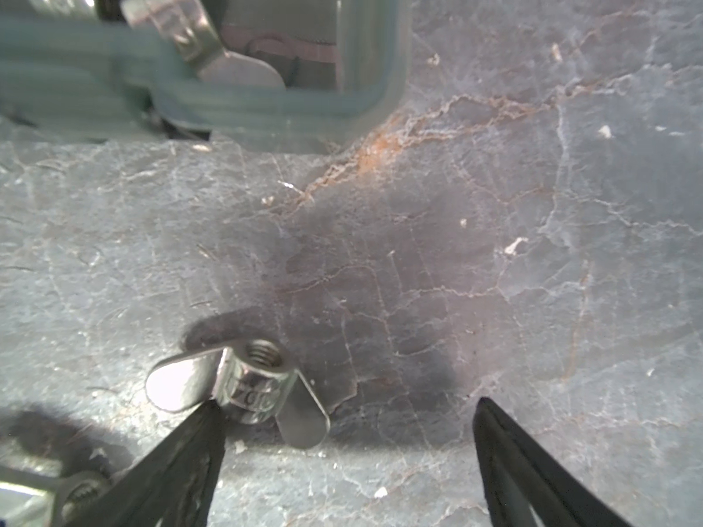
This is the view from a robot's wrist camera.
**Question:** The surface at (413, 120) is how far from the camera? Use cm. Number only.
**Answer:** 9.3

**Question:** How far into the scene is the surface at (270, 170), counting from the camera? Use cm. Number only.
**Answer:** 9.1

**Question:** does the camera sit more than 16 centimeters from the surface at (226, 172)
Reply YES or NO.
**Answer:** NO

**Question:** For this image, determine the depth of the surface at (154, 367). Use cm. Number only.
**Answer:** 9.6

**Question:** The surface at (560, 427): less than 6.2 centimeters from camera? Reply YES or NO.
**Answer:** NO

